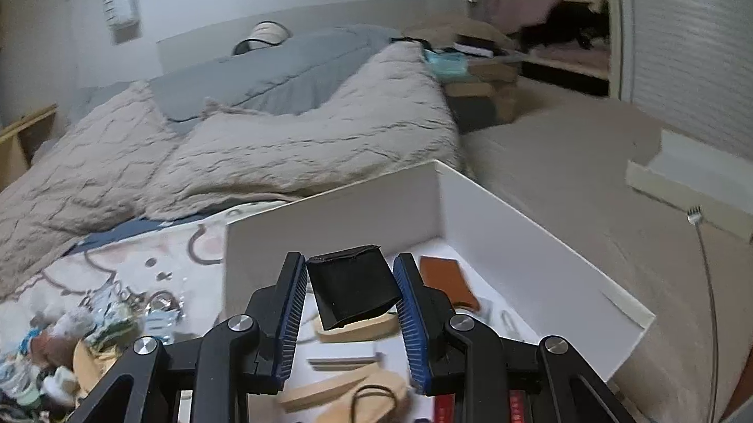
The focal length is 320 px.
How wide is the black pouch near 354,286 from the gripper's point of view? Around 2.6cm.
From the camera, how far is the black pouch near 354,286? Around 10.2cm.
